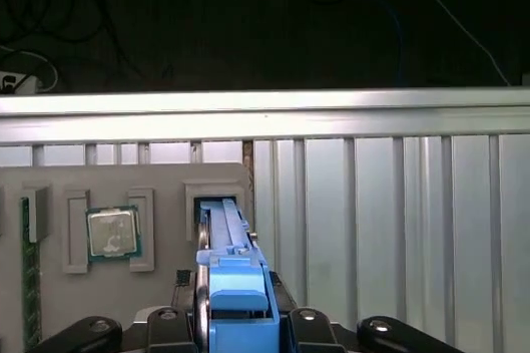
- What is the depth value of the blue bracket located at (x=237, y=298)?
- Close to 12.4 centimetres.
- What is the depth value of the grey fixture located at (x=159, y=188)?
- Close to 29.4 centimetres.
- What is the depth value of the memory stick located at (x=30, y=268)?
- Close to 27.2 centimetres.
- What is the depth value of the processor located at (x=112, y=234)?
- Close to 28.0 centimetres.
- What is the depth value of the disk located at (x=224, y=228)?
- Close to 19.7 centimetres.
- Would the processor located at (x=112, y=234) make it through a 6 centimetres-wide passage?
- Yes
